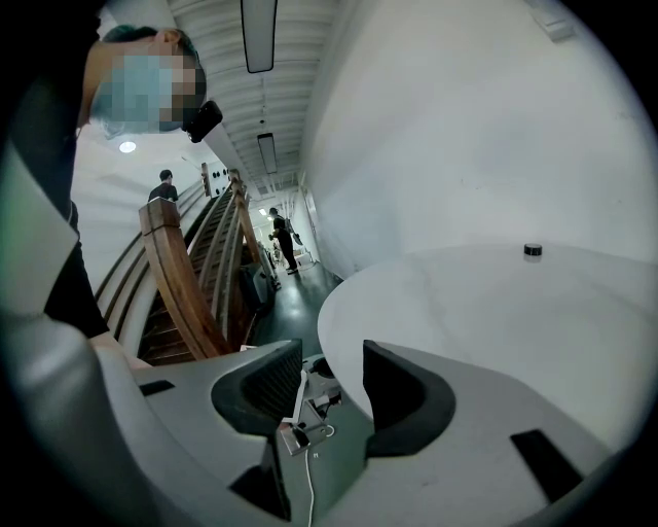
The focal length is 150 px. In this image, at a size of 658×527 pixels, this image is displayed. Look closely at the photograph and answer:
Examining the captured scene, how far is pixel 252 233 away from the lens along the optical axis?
2.579m

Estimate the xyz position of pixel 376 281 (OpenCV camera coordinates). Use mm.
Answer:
(114, 45, 371)

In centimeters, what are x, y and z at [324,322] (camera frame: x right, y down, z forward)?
(-1.1, 10.2, 25.7)

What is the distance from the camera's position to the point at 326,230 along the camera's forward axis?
258.5 cm

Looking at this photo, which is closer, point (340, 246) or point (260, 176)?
point (340, 246)

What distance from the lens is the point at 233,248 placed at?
1.793 meters

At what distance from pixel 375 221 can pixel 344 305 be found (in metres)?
0.955

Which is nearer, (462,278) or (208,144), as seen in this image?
(462,278)

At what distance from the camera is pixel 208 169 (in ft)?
13.098

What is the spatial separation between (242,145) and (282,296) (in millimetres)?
2673

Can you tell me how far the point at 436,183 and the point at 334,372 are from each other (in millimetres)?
749

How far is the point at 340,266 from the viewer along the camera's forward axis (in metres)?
2.408

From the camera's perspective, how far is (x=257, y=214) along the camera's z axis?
4.162 m

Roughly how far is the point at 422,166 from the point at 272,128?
7.866 ft

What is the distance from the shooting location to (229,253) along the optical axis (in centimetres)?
162.3

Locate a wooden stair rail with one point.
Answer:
[181, 278]

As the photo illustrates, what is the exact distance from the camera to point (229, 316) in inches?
48.67

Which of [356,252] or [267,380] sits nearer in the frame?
[267,380]
